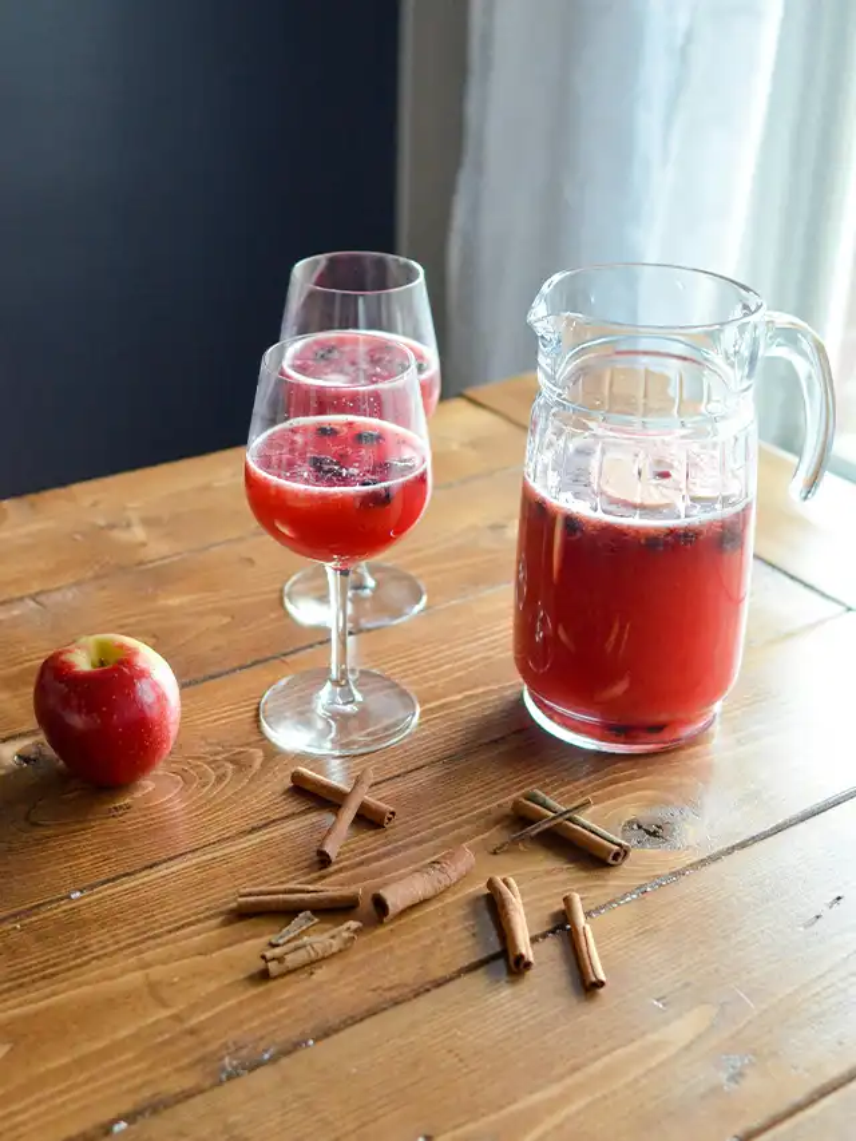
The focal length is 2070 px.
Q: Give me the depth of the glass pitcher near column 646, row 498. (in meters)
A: 1.010
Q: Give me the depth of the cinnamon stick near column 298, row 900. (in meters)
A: 0.946
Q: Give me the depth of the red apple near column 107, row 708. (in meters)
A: 1.009
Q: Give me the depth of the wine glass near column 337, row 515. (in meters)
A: 1.022
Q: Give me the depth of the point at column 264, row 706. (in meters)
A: 1.089
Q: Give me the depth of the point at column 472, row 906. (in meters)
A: 0.952
